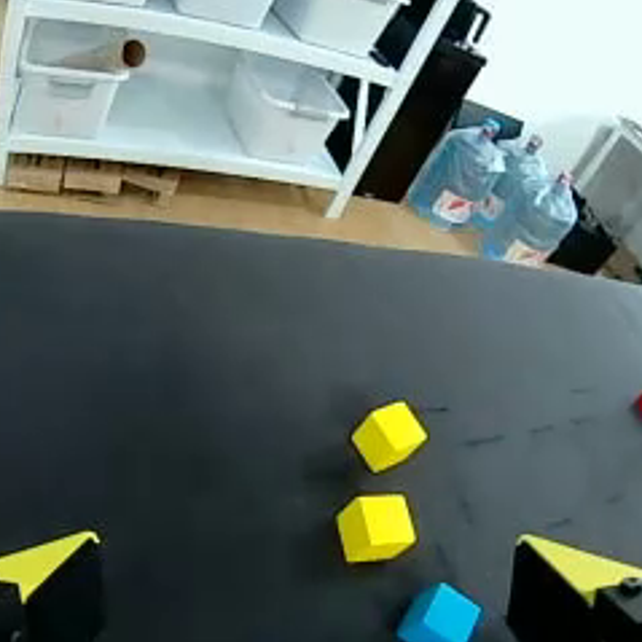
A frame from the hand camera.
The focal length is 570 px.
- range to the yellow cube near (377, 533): 29.2cm
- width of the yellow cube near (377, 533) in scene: 3.8cm
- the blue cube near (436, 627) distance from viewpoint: 26.4cm
